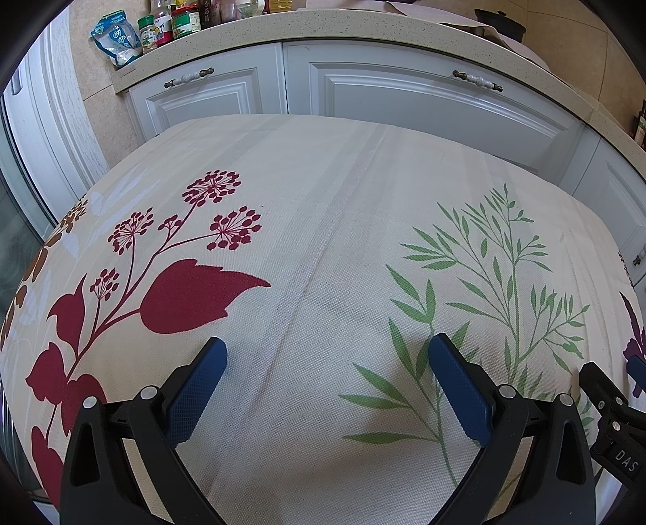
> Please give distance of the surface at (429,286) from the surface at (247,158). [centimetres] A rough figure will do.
20
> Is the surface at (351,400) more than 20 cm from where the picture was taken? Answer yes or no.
no
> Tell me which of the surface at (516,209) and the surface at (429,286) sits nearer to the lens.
surface at (429,286)
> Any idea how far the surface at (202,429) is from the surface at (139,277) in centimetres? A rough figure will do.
11
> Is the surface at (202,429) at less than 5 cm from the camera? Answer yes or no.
no
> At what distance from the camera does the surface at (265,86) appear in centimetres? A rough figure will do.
38
